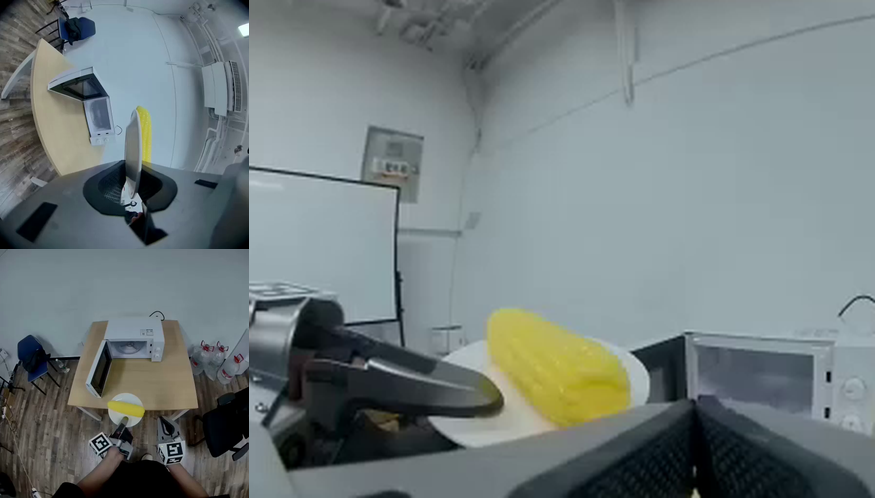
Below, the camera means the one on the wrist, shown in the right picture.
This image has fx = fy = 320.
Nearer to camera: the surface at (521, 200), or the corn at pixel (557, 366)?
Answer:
That's the corn at pixel (557, 366).
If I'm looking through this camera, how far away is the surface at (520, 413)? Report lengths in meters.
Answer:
0.185 meters.
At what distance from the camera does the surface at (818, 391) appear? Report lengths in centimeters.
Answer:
Roughly 41.5 centimeters from the viewpoint.
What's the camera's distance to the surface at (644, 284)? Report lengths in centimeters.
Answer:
Approximately 136.1 centimeters.
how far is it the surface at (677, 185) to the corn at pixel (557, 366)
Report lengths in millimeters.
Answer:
Approximately 1209 millimeters.
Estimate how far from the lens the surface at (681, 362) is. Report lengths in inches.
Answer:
24.7 inches.
